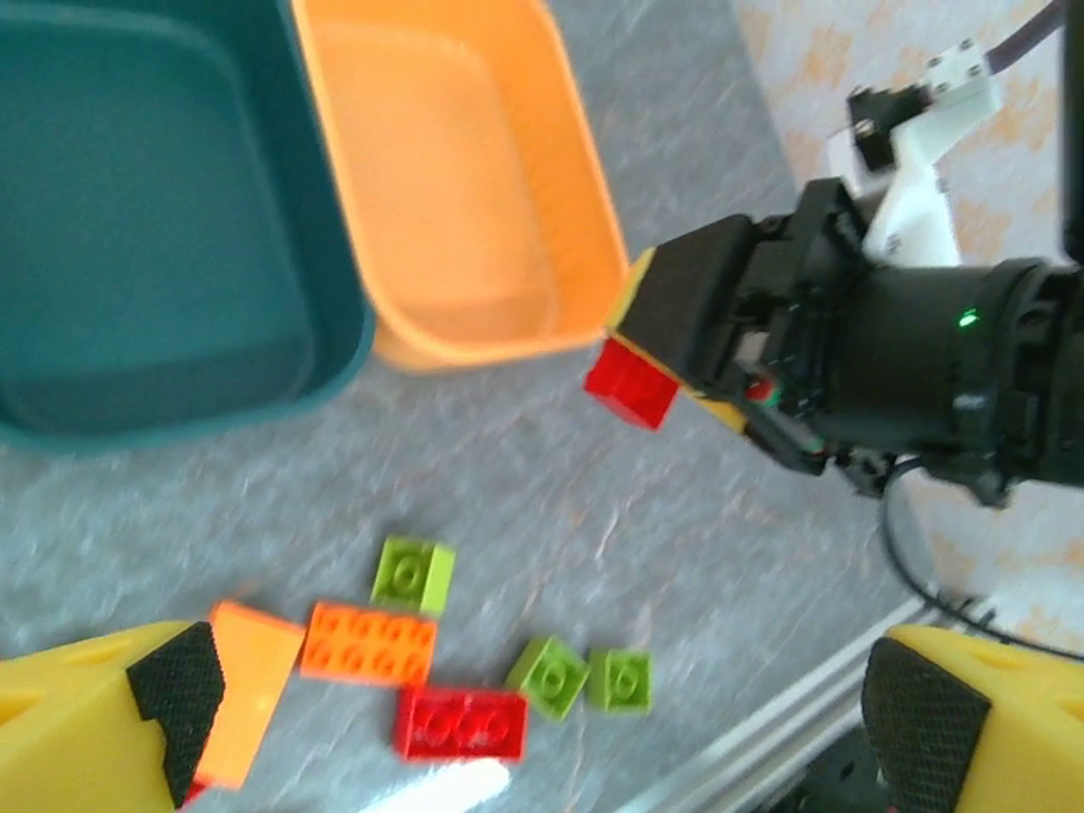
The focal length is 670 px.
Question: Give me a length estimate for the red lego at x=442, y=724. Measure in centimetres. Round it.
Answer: About 7 cm.

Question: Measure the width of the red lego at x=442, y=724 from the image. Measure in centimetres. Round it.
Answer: About 3 cm.

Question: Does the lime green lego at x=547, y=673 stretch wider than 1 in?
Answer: Yep.

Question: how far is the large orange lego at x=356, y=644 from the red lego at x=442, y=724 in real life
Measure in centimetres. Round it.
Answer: About 6 cm.

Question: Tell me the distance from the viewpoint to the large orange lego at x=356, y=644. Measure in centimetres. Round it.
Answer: About 32 cm.

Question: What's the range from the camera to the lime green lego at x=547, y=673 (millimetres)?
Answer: About 362 mm.

